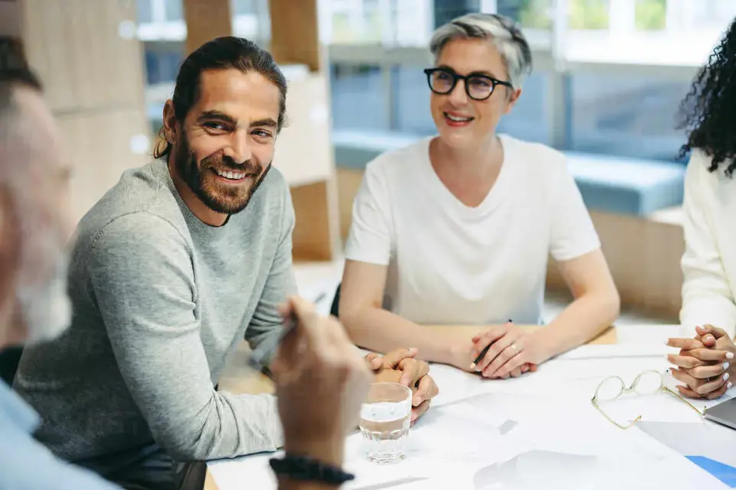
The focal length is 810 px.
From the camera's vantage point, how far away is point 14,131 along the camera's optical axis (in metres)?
0.63

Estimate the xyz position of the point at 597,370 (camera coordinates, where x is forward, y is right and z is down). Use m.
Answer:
(1.48, 0.42, 0.23)

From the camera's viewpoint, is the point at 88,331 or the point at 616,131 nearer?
the point at 88,331

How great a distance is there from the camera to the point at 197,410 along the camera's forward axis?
3.86 feet

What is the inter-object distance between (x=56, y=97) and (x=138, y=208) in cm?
169

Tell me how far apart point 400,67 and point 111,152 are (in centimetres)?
241

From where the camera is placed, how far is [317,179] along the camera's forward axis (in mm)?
3381

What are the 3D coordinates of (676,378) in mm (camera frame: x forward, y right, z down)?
(1394, 531, 230)

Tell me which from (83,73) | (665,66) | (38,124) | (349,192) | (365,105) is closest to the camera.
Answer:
(38,124)

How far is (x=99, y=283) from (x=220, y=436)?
283 millimetres

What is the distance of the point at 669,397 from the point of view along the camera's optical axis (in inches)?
53.8

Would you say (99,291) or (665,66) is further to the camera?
(665,66)

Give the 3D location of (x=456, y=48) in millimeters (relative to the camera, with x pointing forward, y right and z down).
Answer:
(1843, 201, -448)

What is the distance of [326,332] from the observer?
2.60ft

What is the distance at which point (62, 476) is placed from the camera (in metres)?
0.70

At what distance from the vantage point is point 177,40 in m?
4.03

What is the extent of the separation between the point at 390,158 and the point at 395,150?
0.09 feet

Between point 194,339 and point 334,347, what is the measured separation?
469 millimetres

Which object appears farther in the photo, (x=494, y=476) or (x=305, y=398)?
(x=494, y=476)

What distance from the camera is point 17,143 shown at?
0.63 metres

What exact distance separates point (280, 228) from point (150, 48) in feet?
7.25

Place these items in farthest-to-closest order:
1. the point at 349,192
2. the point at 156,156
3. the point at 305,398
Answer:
the point at 349,192 → the point at 156,156 → the point at 305,398

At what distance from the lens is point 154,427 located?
1.18 m
